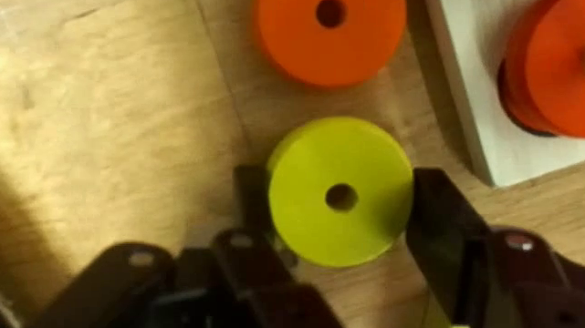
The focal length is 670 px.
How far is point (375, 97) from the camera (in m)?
0.175
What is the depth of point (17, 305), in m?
0.179
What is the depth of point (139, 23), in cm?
17.0
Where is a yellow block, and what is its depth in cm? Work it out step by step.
Location: (340, 168)
Endpoints: (339, 117), (339, 266)
Span in the image = 266 − 117 = 149 px
Physical span ≈ 3.5 cm
Depth = focal length × physical span / span in the image = 670 × 3.5 / 149 = 15.7 cm
